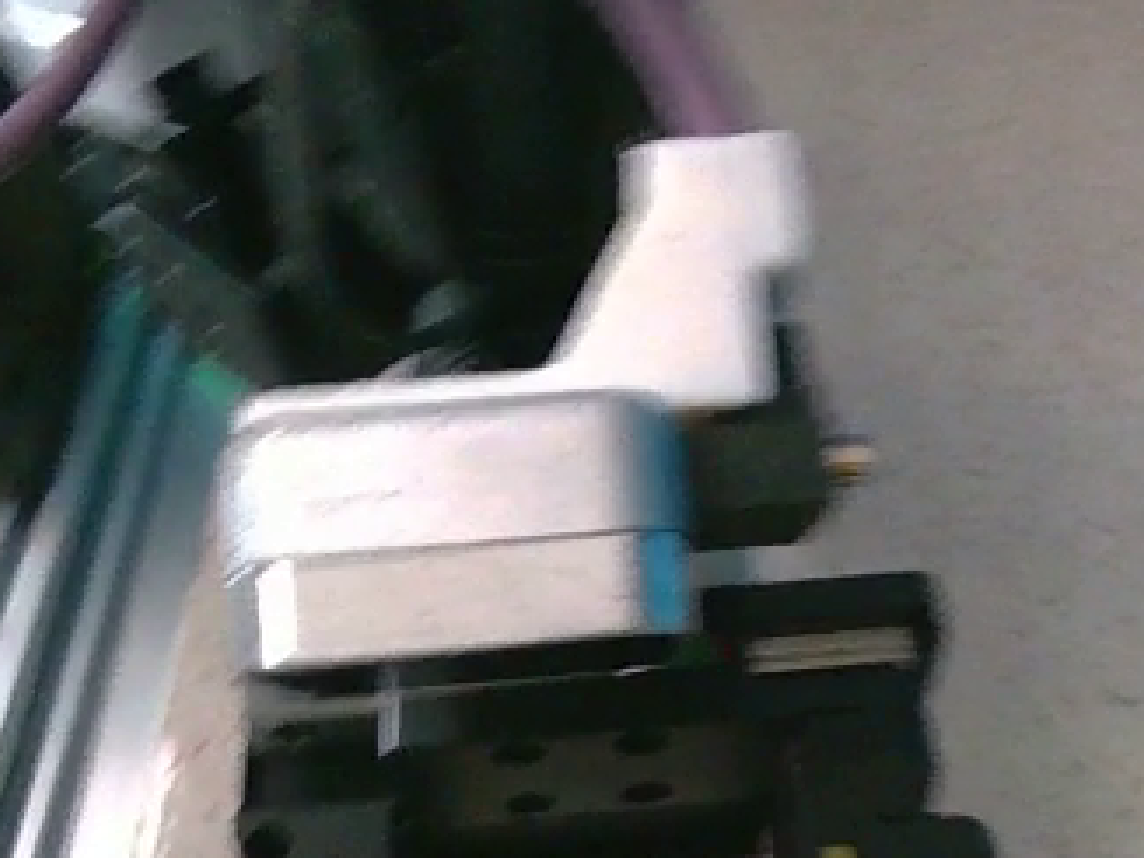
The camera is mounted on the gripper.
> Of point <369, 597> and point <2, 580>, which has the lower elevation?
point <2, 580>
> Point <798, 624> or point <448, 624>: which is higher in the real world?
point <448, 624>
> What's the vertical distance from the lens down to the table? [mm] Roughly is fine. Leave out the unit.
380
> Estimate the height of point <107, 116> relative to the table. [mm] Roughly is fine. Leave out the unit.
211
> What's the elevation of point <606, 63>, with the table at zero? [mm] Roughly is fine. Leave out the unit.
258
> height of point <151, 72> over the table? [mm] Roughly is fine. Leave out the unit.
221
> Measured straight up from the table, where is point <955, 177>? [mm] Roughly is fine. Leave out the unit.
0
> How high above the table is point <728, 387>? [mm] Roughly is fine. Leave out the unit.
276
